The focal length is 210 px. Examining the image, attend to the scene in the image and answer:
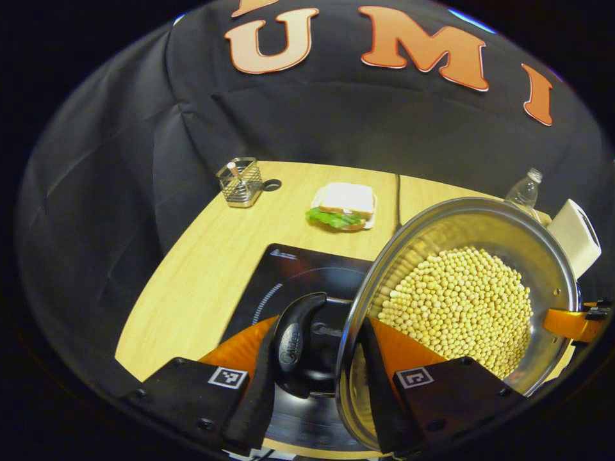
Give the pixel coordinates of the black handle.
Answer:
[293, 342]

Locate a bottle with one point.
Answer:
(522, 189)

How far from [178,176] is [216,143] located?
0.695 ft

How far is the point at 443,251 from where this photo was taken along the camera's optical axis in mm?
185

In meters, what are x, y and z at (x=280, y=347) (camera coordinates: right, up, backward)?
(-0.017, -0.076, -0.099)

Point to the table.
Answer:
(198, 282)

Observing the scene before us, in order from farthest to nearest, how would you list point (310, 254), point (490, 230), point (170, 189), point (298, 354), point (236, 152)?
point (236, 152), point (170, 189), point (310, 254), point (490, 230), point (298, 354)

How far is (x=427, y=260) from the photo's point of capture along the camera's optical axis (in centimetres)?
18.4

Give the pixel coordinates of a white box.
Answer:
(576,234)

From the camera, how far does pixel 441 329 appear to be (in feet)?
0.456

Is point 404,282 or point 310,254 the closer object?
point 404,282

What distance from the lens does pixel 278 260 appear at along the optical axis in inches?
12.15

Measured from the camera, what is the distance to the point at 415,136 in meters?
0.463

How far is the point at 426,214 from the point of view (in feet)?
0.483

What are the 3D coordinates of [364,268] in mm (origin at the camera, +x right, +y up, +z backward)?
(83, -63, -286)

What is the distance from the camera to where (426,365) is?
66 mm

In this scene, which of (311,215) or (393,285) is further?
(311,215)

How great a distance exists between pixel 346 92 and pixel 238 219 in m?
0.475

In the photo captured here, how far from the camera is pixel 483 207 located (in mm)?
151

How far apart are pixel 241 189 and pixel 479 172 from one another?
69.3cm

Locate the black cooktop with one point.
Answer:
(295, 275)

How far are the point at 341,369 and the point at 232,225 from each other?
0.418 meters

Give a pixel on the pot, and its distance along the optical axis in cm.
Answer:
[461,320], 13.9 cm
